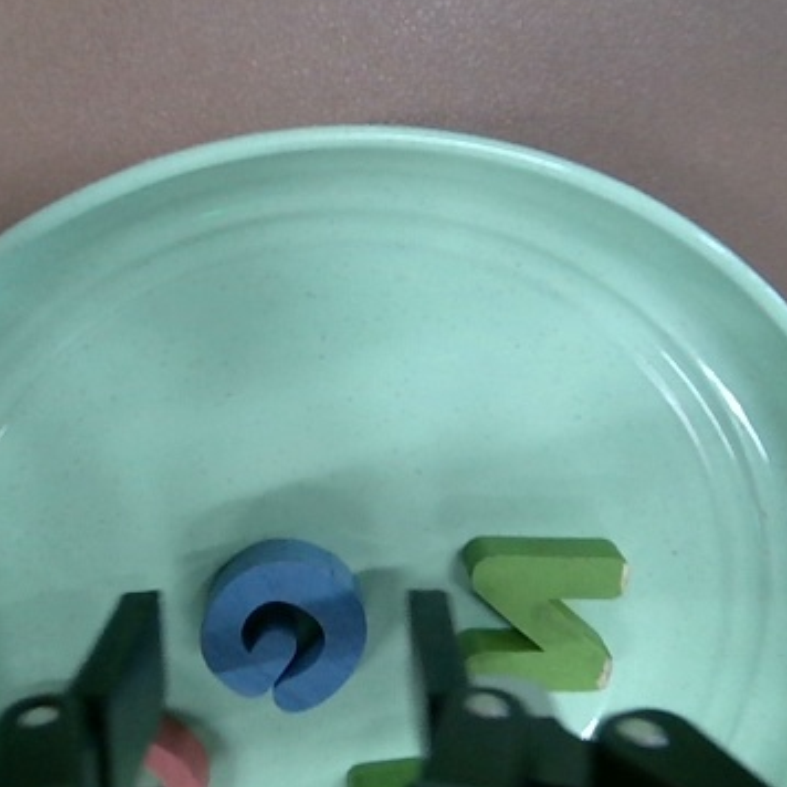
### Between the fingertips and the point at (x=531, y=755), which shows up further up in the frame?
The fingertips are further up in the frame.

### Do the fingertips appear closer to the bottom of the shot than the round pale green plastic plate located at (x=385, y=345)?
Yes.

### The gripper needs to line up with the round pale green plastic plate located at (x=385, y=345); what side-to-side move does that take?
Roughly 1.9 centimetres to the right.

